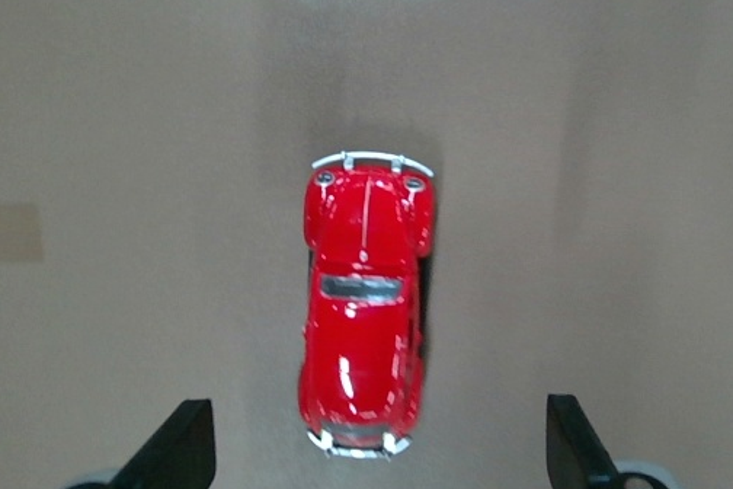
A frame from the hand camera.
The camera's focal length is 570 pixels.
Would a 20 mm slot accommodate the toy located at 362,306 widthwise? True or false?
false
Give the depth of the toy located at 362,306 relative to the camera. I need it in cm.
about 18.5 cm
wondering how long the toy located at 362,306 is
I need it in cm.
about 11.3 cm
